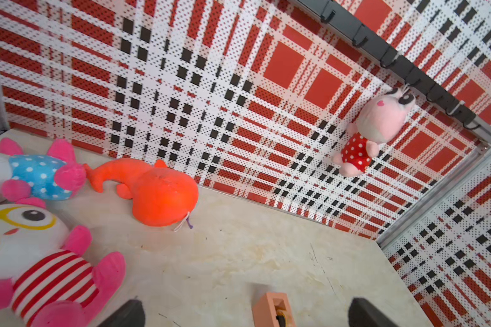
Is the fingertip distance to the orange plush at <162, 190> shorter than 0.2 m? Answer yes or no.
no
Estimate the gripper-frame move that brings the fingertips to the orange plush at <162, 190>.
0.152 m to the left, then 0.092 m down, then 0.288 m forward
